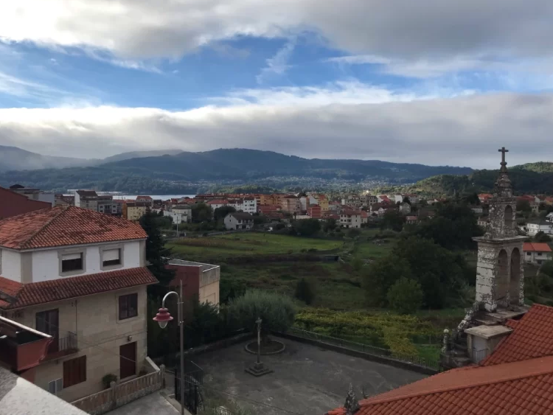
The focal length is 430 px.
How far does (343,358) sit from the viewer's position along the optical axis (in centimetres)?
2330

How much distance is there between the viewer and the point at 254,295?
88.1ft

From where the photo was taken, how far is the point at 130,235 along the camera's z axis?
18.7m

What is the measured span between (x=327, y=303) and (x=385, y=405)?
4094 cm

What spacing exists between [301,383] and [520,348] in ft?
37.4

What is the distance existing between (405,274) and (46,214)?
132ft

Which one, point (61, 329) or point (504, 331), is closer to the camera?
point (504, 331)

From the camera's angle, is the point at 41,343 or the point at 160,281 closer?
the point at 41,343

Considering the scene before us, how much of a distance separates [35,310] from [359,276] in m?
53.6

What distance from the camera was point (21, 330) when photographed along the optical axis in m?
9.53

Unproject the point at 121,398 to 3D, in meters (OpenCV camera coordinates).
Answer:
(-5.85, 7.20, 16.11)

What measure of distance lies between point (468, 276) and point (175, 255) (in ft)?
146

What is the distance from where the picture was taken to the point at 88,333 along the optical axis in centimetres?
1695

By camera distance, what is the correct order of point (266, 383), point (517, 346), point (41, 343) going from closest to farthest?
point (41, 343) → point (517, 346) → point (266, 383)

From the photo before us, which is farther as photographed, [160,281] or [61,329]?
[160,281]

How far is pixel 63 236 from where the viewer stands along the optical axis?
16.8m

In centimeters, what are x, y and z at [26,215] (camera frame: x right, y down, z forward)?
(-1129, 37, 1927)

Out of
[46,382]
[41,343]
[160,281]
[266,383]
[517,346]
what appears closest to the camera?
[41,343]

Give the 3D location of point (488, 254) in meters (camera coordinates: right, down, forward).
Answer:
(6.42, 1.43, 12.98)

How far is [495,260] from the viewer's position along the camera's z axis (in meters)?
12.8

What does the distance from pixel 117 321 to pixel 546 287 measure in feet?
188

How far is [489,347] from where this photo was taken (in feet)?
38.0

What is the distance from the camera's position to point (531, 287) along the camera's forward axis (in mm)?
54336
